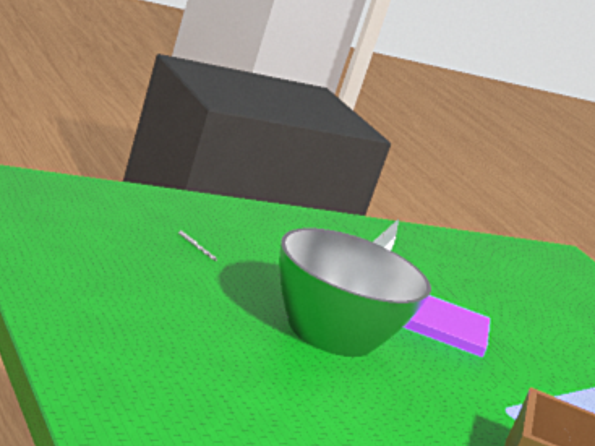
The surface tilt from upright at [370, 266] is 18 degrees.
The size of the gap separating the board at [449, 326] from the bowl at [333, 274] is 3.5 cm.
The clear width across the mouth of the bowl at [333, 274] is 13.7 cm.
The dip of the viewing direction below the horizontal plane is 20 degrees.
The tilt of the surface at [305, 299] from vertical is 20 degrees.
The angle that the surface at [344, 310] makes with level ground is 73 degrees.
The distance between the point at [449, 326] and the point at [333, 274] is 13.7 cm.
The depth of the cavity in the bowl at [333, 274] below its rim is 6.8 cm.
